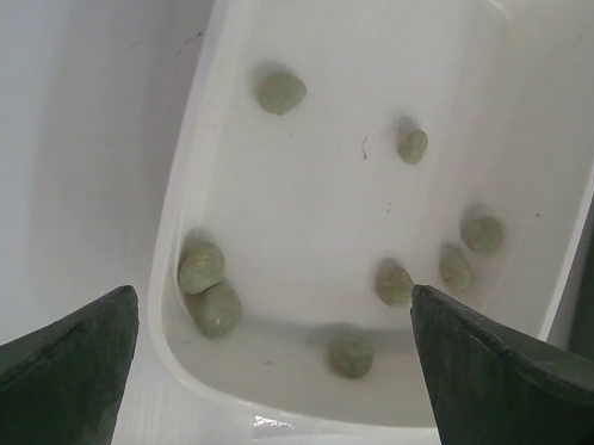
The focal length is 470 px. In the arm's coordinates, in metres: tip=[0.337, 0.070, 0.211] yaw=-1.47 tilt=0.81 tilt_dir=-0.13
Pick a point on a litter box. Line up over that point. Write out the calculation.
Litter box: at (495, 53)
Spot straight below the gripper: (215, 240)
Offset right in the picture ~ 0.230 m
Offset up in the picture ~ 0.146 m
Picture right, in the arm's axes = (cos(yaw), sin(yaw)) = (cos(-1.47), sin(-1.47)) = (0.101, -0.995)
Picture up, in the arm's axes = (-sin(yaw), cos(yaw)) = (0.995, 0.101)
Move = offset right * picture right + offset up * picture up = 0.230 * (0.101, -0.995) + 0.146 * (0.995, 0.101) = (0.168, -0.214) m
Goal = tip + move = (0.337, 0.070) + (0.168, -0.214) = (0.505, -0.144) m
Length of the move = sqrt(0.168**2 + (-0.214)**2) = 0.272 m
Lined up to begin with (within 0.02 m)? 0.272 >= 0.02, so no
